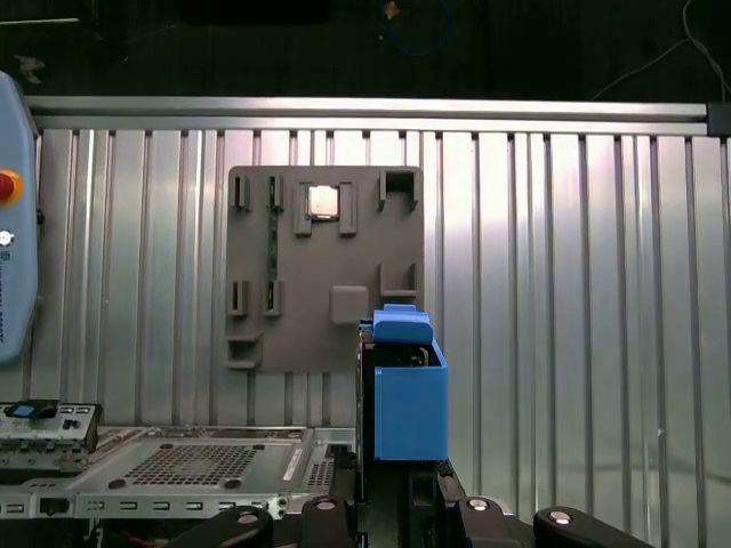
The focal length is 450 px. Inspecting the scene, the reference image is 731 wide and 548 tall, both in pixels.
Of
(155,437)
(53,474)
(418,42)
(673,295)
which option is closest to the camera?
(53,474)

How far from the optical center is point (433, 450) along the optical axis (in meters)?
0.118

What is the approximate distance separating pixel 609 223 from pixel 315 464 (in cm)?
39.2

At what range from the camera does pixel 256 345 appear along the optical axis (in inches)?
17.96

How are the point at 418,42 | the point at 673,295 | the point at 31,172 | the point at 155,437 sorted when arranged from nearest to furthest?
the point at 155,437
the point at 31,172
the point at 673,295
the point at 418,42

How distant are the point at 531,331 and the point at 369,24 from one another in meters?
1.180

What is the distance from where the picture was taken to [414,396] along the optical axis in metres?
0.119

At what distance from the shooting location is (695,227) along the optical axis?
1.609ft

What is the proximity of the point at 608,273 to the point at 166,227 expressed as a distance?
0.477 meters

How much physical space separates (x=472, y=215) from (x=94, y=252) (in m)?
0.406

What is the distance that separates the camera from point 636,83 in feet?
4.395

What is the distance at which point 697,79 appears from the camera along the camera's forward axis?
52.97 inches

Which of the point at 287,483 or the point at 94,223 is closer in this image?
the point at 287,483

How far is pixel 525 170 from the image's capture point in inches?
19.35

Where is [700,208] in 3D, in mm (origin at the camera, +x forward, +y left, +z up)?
(492, -369, 78)

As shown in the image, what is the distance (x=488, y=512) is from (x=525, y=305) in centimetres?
40.2

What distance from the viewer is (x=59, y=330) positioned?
47.2 cm

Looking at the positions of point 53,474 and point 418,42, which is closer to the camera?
point 53,474

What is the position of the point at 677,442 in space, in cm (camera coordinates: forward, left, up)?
(47.5, -33.2, -17.4)

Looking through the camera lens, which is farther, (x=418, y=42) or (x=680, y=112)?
(x=418, y=42)

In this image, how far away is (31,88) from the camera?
1.299 meters

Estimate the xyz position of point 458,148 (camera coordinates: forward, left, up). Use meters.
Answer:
(0.492, -0.101, 0.142)

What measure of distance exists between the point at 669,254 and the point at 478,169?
0.751 ft
